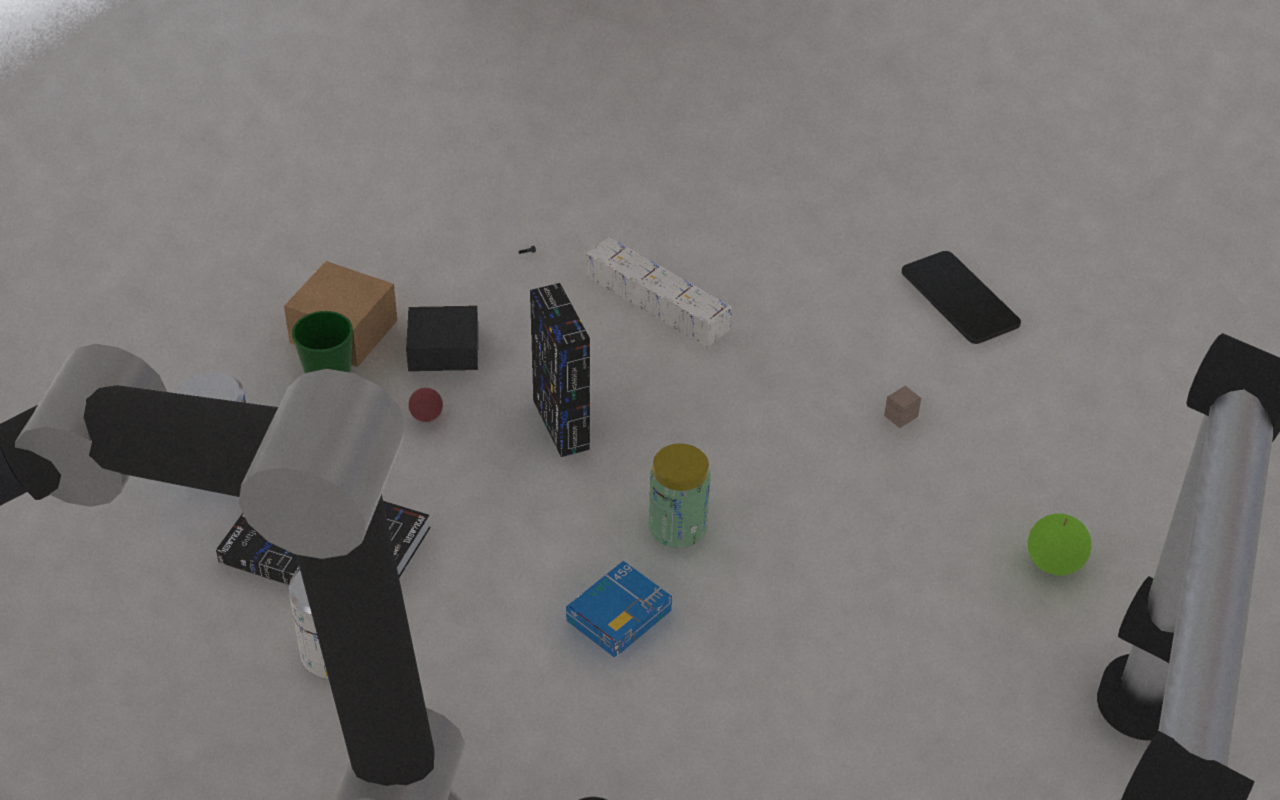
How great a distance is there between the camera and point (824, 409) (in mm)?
2155

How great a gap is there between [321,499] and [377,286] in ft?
3.030

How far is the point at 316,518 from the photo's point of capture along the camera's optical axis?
1.324 metres

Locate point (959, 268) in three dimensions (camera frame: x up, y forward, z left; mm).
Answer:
(167, 2329, -405)

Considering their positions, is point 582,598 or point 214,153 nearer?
point 582,598

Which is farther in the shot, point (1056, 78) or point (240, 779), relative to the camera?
point (1056, 78)

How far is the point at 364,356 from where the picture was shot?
219.8 centimetres

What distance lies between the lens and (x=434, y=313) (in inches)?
86.89

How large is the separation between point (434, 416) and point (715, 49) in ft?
2.806

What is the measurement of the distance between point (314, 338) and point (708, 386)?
18.36 inches

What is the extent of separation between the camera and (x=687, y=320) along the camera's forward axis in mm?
2223

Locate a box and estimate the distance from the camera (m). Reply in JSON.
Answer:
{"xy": [560, 369], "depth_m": 1.994}

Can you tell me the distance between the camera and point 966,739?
182.6 centimetres

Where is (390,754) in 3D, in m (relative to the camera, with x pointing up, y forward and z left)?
(-0.299, 1.553, 0.211)

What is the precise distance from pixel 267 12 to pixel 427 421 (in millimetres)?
915

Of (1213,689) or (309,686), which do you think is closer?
(1213,689)

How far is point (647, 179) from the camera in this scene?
8.076 feet

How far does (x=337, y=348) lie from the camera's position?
6.876 feet
